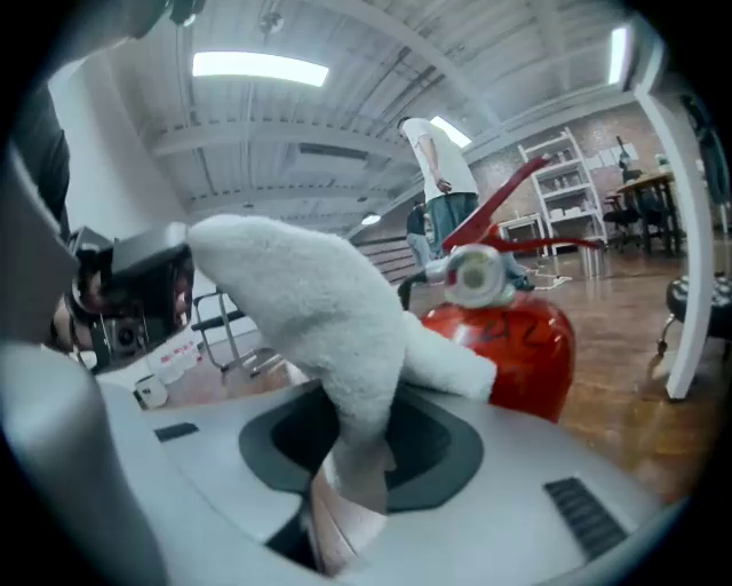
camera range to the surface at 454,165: 3.2 feet
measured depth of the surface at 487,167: 9.4 feet
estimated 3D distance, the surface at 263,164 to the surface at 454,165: 11.3 feet
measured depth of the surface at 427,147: 3.0 feet
